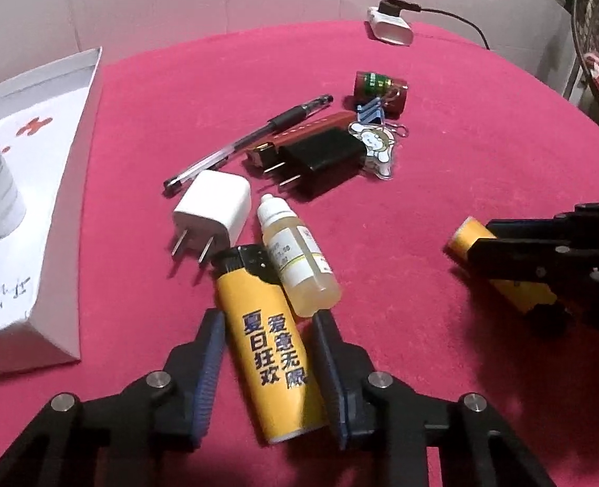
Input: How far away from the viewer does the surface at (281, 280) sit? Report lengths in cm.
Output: about 12.5 cm
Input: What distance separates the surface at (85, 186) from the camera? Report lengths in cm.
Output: about 16.3 cm
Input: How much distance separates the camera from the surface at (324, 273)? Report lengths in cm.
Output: about 12.0 cm
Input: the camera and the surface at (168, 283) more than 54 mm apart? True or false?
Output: true
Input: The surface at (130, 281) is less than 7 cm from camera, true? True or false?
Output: false
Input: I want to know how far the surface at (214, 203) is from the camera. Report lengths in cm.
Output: about 12.9 cm
